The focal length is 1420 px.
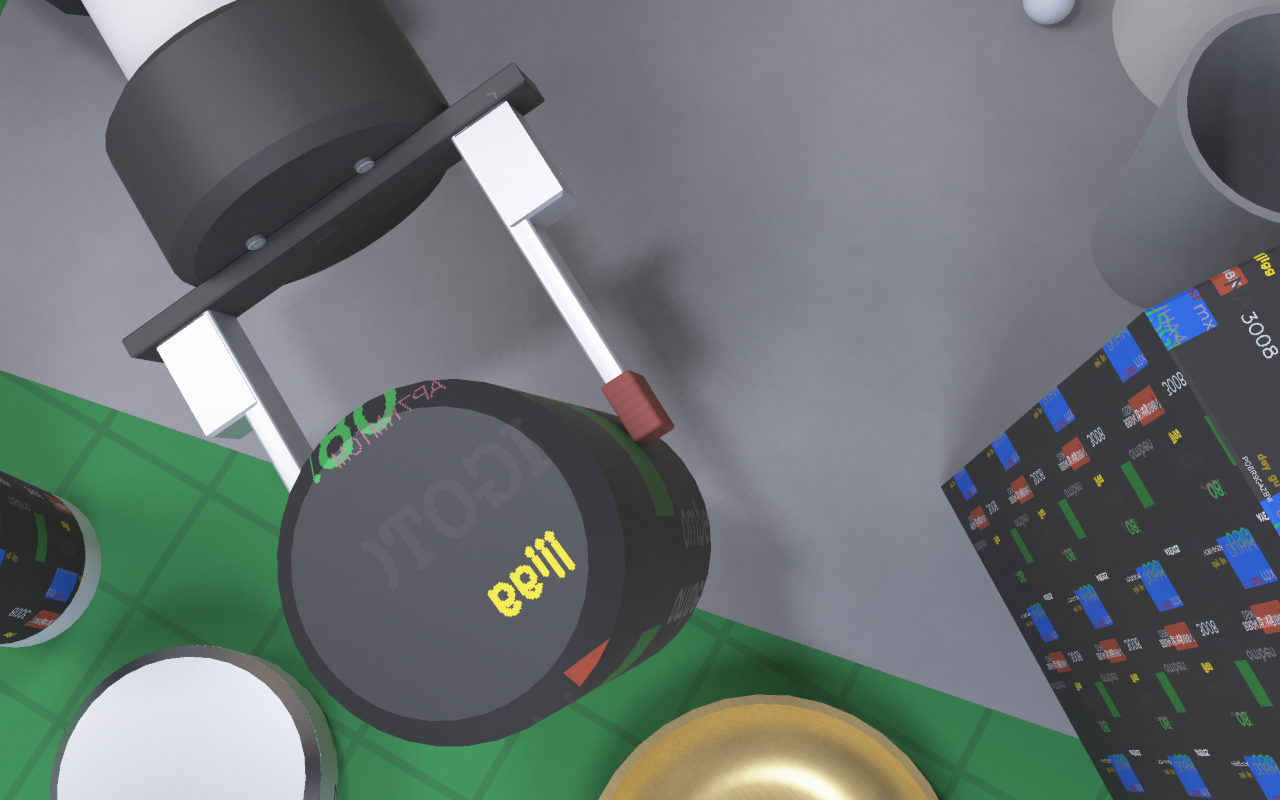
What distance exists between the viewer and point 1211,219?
1.385 feet

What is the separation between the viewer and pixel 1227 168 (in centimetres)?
49.7

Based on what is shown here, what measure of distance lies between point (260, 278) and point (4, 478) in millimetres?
134

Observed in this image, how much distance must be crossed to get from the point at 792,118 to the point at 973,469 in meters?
0.158

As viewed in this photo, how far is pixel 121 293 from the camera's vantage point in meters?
0.515

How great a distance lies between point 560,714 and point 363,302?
16.3cm

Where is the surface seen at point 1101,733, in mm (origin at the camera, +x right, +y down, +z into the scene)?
(148, 107, 454)

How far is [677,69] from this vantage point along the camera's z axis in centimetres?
53.8

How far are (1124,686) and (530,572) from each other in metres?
0.218

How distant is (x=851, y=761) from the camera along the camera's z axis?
18.34 inches

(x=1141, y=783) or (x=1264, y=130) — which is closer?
(x=1141, y=783)

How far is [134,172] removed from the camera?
34.4 centimetres

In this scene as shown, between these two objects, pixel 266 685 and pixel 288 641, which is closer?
pixel 266 685

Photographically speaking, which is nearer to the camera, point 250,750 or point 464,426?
point 464,426

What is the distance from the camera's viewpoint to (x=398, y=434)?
0.285 meters

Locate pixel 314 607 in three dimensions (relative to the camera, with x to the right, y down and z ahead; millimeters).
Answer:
(-66, 42, 286)

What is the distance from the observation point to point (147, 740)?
0.445 m

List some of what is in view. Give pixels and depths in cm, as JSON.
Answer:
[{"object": "cup", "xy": [1172, 185], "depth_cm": 42.9}]
